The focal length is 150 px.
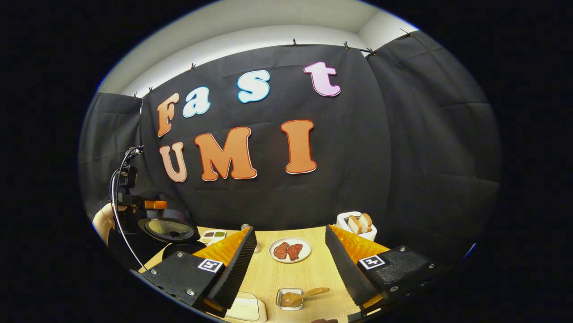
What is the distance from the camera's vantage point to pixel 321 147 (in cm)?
72.3

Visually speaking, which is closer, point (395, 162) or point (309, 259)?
point (309, 259)

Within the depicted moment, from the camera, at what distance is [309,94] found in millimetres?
676

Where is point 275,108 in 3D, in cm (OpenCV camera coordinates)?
(-6.4, -33.0, 68.9)

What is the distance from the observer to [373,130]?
696 millimetres

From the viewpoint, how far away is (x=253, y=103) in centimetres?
68.5

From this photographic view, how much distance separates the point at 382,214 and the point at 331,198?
432 mm

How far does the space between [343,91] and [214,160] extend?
85.4 cm

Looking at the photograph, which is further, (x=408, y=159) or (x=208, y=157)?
(x=208, y=157)

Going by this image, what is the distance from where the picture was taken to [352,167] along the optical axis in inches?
28.96

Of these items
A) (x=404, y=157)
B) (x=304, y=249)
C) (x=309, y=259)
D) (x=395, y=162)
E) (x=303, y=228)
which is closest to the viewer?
(x=309, y=259)

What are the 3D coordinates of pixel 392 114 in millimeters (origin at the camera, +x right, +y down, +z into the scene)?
(620, -340, 633)

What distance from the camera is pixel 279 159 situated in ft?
2.420

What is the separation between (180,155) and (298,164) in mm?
764

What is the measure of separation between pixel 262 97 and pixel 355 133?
1.813 ft

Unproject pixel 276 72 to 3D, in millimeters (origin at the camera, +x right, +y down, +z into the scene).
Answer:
(-67, -587, 653)

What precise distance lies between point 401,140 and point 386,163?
0.635 ft

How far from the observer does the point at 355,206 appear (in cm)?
77.4

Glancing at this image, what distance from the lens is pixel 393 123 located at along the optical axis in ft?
2.107

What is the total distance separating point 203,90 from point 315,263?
119.5 centimetres

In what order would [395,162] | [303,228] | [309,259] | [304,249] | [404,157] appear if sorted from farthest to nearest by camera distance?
[303,228] → [395,162] → [404,157] → [304,249] → [309,259]

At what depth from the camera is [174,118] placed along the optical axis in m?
0.690

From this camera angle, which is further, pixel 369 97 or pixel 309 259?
pixel 369 97
